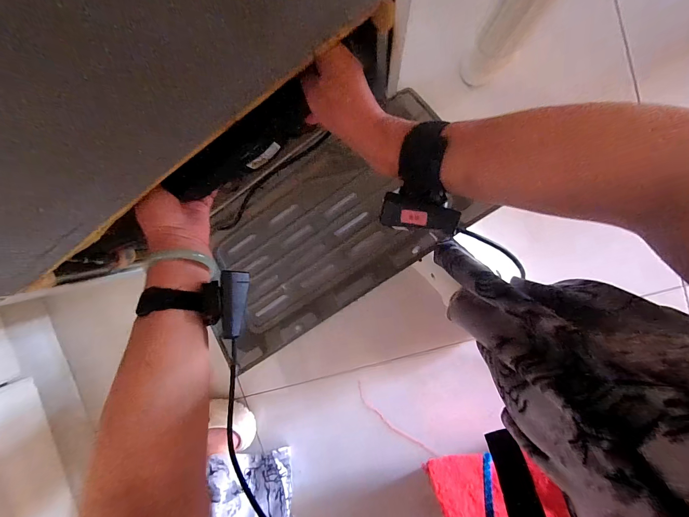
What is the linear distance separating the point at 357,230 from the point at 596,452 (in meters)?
0.420

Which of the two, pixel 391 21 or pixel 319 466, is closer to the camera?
pixel 391 21

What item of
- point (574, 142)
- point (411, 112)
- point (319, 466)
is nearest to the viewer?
point (574, 142)

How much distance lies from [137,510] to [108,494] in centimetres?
2.2

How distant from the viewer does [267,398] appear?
0.624 metres

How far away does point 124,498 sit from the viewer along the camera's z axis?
0.673 ft

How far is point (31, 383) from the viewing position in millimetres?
559

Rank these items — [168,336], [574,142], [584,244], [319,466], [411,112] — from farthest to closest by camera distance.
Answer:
[319,466] → [411,112] → [584,244] → [168,336] → [574,142]

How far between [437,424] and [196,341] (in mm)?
488

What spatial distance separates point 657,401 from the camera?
9.4 cm

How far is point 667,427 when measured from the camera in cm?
8.8

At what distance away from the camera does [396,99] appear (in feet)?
1.633

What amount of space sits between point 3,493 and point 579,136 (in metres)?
0.900

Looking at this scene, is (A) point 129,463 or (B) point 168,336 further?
(B) point 168,336

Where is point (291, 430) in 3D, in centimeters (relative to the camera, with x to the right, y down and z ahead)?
(-10.8, 35.3, 61.9)

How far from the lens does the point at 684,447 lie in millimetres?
83

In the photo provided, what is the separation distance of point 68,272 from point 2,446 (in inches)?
15.69

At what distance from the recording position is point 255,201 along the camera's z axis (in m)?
0.555

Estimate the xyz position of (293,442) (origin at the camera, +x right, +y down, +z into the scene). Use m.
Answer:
(-0.103, 0.375, 0.613)

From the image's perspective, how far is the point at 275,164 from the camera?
1.777 feet

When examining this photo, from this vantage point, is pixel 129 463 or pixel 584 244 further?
pixel 584 244

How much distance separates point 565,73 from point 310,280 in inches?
23.58

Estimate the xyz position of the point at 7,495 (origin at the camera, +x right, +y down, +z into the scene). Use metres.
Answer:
(-0.555, 0.390, 0.496)
